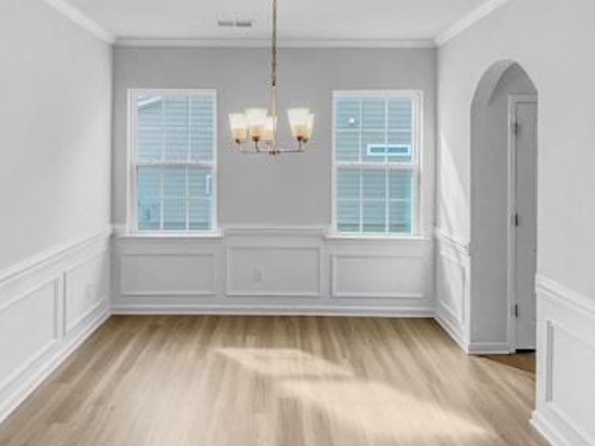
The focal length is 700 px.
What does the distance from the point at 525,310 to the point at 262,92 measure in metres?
3.12

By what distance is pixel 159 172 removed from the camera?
6850 mm

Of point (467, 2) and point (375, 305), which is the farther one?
point (375, 305)

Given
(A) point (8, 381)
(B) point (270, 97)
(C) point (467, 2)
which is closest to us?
(A) point (8, 381)

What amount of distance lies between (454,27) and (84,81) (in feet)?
10.2

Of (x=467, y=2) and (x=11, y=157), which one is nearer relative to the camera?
(x=11, y=157)

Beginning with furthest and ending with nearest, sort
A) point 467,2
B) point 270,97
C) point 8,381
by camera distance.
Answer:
point 270,97 → point 467,2 → point 8,381

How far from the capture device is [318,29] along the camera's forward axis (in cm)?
611

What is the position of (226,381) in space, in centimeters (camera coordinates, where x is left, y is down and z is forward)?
(49, 109, 475)

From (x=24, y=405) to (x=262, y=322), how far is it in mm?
2716

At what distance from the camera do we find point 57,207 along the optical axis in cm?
508

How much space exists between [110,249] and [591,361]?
15.3 ft

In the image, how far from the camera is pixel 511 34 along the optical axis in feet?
15.0

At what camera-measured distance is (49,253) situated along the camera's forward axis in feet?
15.9

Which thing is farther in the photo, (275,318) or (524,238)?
(275,318)

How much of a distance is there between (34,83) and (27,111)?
23 centimetres

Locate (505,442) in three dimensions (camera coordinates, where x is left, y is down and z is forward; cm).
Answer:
(-113, 119, 379)

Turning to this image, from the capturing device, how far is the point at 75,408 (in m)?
4.19

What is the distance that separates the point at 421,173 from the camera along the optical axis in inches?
267

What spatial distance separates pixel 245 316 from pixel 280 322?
435 millimetres

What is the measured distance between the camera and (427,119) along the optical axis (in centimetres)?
675

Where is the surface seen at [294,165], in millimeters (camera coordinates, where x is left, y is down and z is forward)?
(35, -554, 6816)

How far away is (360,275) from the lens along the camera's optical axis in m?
6.87
